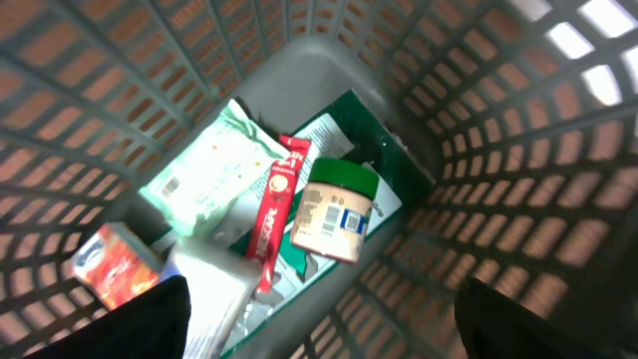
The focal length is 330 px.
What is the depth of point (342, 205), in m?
0.278
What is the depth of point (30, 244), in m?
0.254
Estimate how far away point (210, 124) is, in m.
0.332
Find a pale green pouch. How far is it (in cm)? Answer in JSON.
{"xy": [193, 190], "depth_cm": 31.5}
